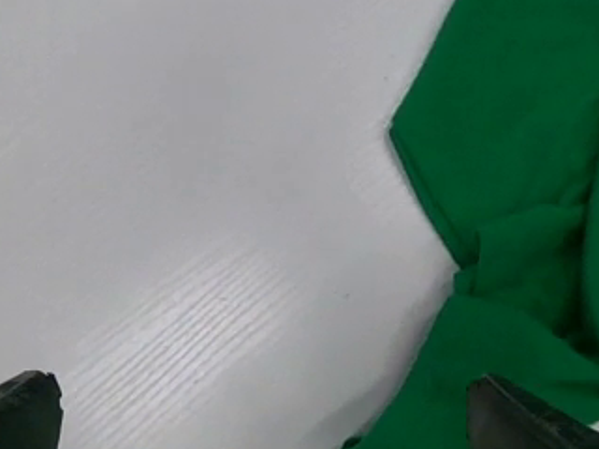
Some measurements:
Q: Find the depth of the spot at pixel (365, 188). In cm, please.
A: It's about 34.2 cm away.
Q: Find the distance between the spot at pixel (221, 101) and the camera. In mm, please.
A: I'd say 349 mm.
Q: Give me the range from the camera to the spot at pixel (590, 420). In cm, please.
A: About 31.0 cm from the camera.
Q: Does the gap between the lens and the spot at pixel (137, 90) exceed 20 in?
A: no
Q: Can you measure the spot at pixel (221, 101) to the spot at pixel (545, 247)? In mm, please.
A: My estimate is 162 mm.
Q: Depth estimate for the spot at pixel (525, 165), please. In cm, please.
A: I'd estimate 33.6 cm.
